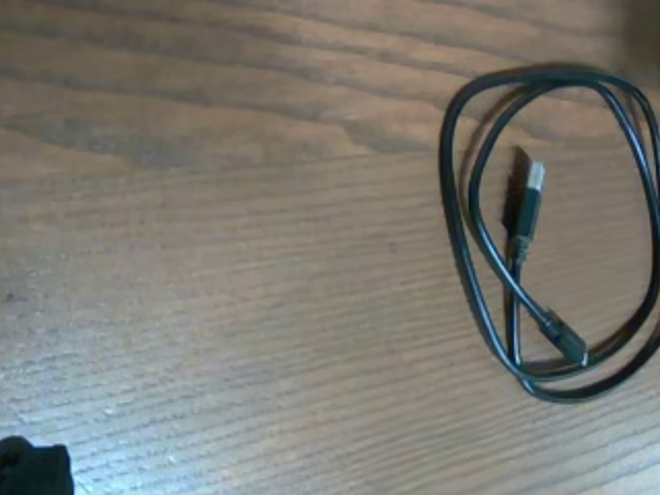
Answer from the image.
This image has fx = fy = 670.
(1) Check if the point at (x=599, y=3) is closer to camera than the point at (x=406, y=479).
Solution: no
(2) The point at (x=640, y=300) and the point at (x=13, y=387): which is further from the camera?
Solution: the point at (x=640, y=300)
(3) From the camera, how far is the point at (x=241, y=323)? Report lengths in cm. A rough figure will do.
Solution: 23cm
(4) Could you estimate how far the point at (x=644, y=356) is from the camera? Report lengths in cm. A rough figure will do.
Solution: 33cm
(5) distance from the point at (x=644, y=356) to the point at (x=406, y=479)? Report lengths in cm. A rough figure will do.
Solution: 15cm
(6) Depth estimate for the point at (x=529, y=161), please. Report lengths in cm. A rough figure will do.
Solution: 29cm
